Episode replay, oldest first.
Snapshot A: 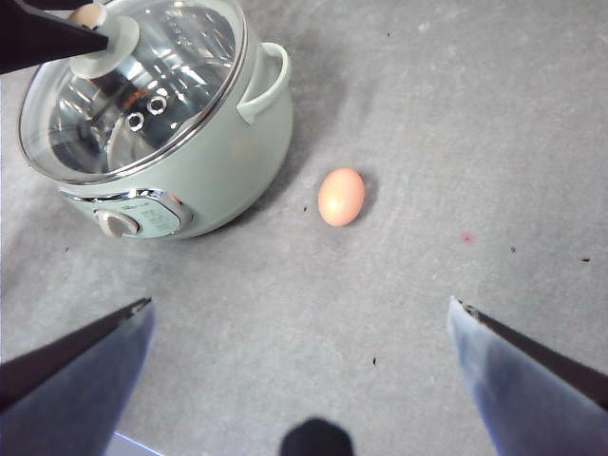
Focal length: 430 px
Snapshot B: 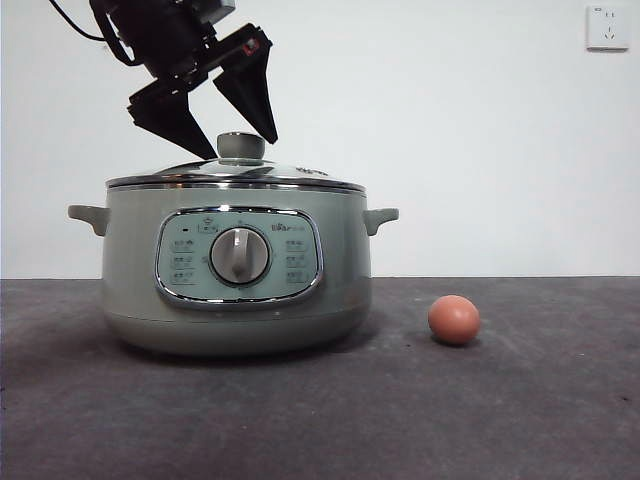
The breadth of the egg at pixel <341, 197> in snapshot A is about 44 mm.
